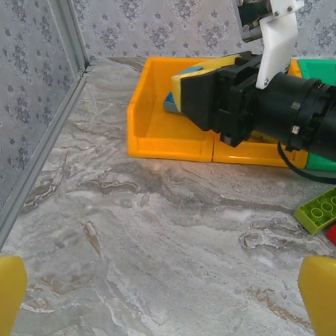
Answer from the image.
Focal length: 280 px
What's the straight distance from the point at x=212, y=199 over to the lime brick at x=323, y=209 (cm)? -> 13.5
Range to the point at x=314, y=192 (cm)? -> 37.2
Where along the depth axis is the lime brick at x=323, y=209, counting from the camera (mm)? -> 341
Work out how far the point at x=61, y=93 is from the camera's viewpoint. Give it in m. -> 0.610
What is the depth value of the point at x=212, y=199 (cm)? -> 37.3
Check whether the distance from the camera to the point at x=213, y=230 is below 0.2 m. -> Nope.
